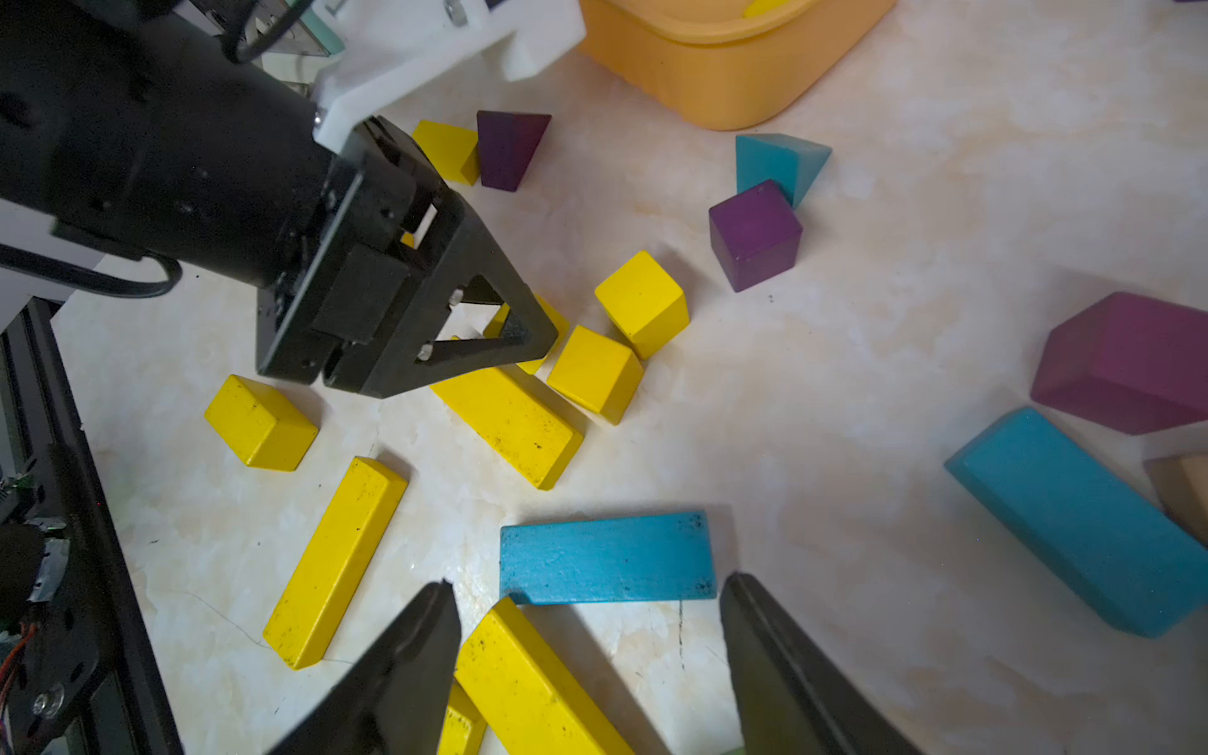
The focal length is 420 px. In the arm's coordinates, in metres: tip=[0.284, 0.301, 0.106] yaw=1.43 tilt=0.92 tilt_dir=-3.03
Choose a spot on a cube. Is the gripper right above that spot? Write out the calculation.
Cube: pixel (639, 294)
Going straight down, the gripper lands at: (652, 587)
Error right in the picture ≈ 0.004 m
Error up in the picture ≈ 0.111 m
Picture right, in the arm's axes = (cos(yaw), sin(yaw)) = (cos(1.43), sin(1.43)) = (0.140, 0.990)
Picture up, in the arm's axes = (-sin(yaw), cos(yaw)) = (-0.990, 0.140)
Move = error right × picture right + error up × picture up = 0.004 × (0.140, 0.990) + 0.111 × (-0.990, 0.140) = (-0.109, 0.020) m
Goal = tip + move = (0.284, 0.301) + (-0.109, 0.020) = (0.175, 0.321) m
Distance to move = √((-0.109)² + 0.020²) = 0.111 m
Lined up (within 0.02 m)? 0.111 ≥ 0.02, so no
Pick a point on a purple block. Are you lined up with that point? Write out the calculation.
Purple block: pixel (752, 221)
Going straight down, the gripper lands at: (652, 587)
Error right in the picture ≈ 0.055 m
Error up in the picture ≈ 0.135 m
Picture right, in the arm's axes = (cos(yaw), sin(yaw)) = (cos(1.43), sin(1.43)) = (0.140, 0.990)
Picture up, in the arm's axes = (-sin(yaw), cos(yaw)) = (-0.990, 0.140)
Move = error right × picture right + error up × picture up = 0.055 × (0.140, 0.990) + 0.135 × (-0.990, 0.140) = (-0.126, 0.073) m
Goal = tip + move = (0.284, 0.301) + (-0.126, 0.073) = (0.158, 0.374) m
Distance to move = √((-0.126)² + 0.073²) = 0.146 m
Lined up (within 0.02 m)? 0.146 ≥ 0.02, so no
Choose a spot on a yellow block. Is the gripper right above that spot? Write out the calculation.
Yellow block: pixel (329, 572)
Going straight down, the gripper lands at: (652, 587)
Error right in the picture ≈ -0.161 m
Error up in the picture ≈ 0.001 m
Picture right, in the arm's axes = (cos(yaw), sin(yaw)) = (cos(1.43), sin(1.43)) = (0.140, 0.990)
Picture up, in the arm's axes = (-sin(yaw), cos(yaw)) = (-0.990, 0.140)
Move = error right × picture right + error up × picture up = -0.161 × (0.140, 0.990) + 0.001 × (-0.990, 0.140) = (-0.024, -0.159) m
Goal = tip + move = (0.284, 0.301) + (-0.024, -0.159) = (0.260, 0.142) m
Distance to move = √((-0.024)² + (-0.159)²) = 0.161 m
Lined up (within 0.02 m)? 0.161 ≥ 0.02, so no
